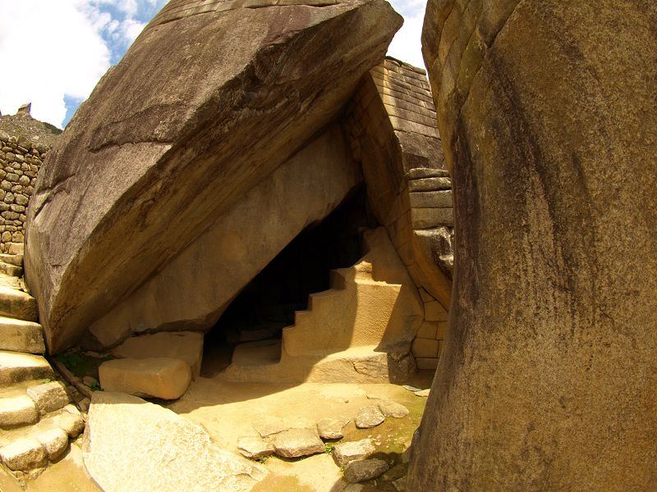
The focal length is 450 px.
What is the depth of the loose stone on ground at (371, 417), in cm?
327.5
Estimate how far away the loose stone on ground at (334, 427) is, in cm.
317.8
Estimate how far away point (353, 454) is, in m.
2.809
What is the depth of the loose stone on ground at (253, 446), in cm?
295.1
